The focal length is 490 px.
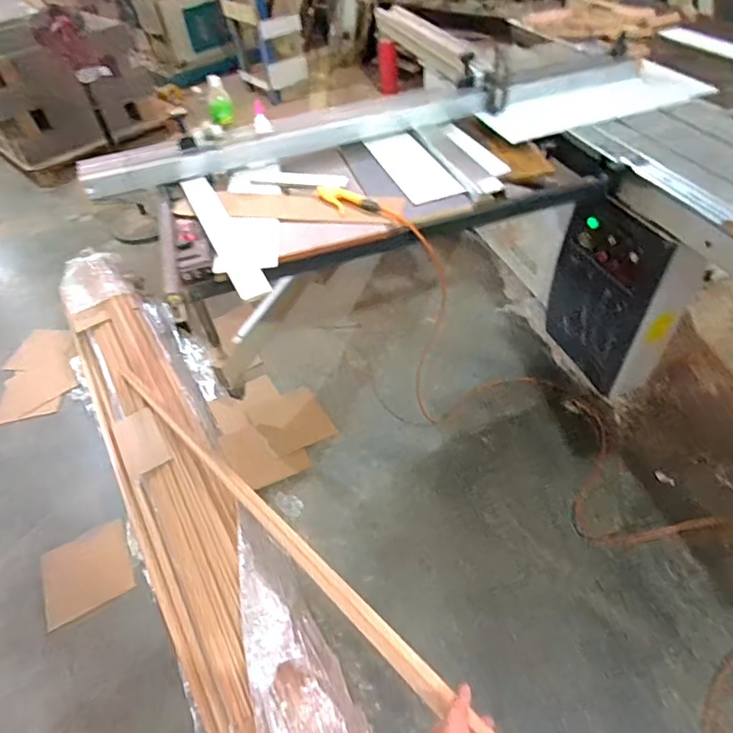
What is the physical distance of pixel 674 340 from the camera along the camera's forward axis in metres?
1.88

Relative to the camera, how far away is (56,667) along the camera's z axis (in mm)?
1338

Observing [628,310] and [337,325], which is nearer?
[628,310]

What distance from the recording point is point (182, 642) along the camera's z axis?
1320 mm

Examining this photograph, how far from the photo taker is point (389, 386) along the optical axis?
1.87 metres

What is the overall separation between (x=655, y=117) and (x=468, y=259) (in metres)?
1.00

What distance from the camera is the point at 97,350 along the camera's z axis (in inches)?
78.19

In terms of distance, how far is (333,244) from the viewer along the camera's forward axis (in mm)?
1197

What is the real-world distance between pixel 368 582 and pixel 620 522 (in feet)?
2.59

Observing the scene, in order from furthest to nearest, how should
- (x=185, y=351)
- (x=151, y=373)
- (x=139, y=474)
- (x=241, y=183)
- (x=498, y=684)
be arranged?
1. (x=185, y=351)
2. (x=151, y=373)
3. (x=139, y=474)
4. (x=241, y=183)
5. (x=498, y=684)

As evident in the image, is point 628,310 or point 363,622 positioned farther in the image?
point 628,310

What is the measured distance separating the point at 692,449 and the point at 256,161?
1686mm

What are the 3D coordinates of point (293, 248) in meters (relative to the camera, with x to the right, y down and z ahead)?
(-0.175, -0.283, 1.171)

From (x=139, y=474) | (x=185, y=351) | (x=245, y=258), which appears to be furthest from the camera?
(x=185, y=351)

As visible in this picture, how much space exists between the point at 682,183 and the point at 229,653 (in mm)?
1588

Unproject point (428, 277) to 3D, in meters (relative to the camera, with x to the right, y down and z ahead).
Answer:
(0.281, -0.406, 2.227)

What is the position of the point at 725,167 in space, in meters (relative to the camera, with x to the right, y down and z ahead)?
(0.925, -0.512, 1.261)

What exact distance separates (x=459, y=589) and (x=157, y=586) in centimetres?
87.5

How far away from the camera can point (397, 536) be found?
4.916 ft

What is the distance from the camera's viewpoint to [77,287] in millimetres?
2156

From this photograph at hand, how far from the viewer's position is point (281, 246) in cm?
117.0

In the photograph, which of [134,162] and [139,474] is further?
[139,474]

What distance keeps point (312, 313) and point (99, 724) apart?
149.0 centimetres
